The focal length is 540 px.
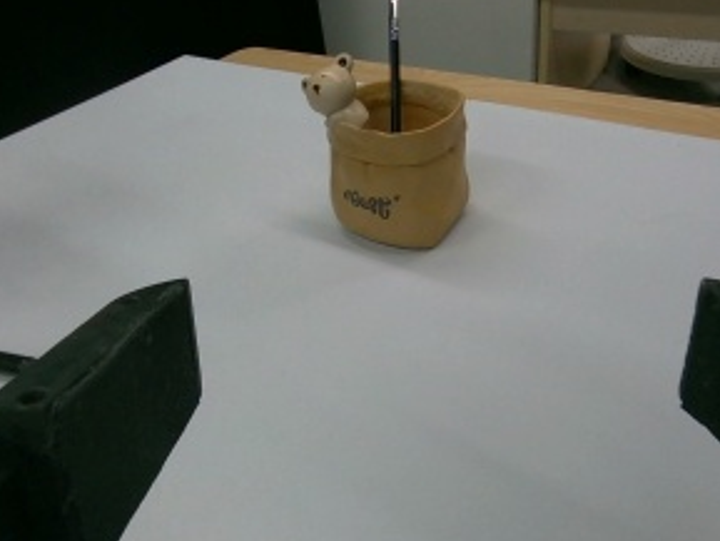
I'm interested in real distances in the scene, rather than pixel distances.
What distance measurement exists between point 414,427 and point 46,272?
0.897 ft

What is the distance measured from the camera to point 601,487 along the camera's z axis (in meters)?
0.20

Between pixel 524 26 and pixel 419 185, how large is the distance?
1.34 meters

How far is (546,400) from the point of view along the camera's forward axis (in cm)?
22.8

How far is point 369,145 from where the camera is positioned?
0.922 ft

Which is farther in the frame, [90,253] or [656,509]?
[90,253]

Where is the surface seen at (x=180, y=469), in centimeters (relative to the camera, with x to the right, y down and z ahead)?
(-7.5, 8.4, 23.2)

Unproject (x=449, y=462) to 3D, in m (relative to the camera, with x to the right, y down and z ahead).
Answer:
(0.036, 0.077, 0.214)

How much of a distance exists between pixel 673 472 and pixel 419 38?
1.61 m

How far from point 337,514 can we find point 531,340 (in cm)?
11.8

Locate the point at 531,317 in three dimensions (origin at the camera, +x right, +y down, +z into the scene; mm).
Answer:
(86, 24, 264)

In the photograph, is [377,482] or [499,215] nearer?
[377,482]

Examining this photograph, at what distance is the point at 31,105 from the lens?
112.8 cm

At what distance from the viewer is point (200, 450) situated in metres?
0.24

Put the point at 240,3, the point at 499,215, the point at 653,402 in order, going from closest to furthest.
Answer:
the point at 653,402 → the point at 499,215 → the point at 240,3

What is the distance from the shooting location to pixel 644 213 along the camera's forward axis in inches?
12.32

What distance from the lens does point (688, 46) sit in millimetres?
1676

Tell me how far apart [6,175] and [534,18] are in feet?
4.30

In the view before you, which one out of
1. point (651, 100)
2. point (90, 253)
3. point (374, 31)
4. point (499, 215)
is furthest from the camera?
point (374, 31)

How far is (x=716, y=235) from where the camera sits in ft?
0.94

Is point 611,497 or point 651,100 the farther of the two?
point 651,100

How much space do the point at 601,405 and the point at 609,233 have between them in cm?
12.1

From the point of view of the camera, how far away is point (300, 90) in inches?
21.28
